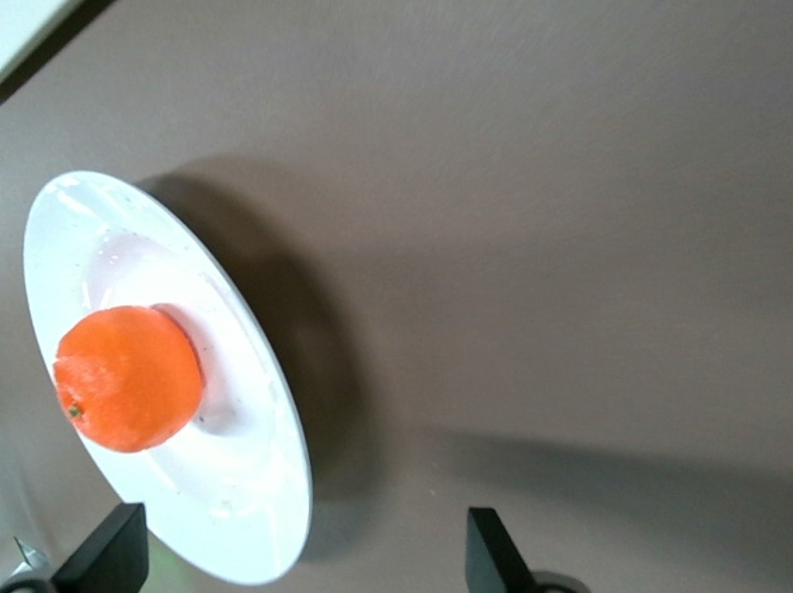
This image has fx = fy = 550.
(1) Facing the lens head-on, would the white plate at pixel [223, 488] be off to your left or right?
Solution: Right.
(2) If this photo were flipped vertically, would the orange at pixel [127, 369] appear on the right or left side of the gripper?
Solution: Left.
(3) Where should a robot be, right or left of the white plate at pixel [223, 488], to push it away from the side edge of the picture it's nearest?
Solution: Left.
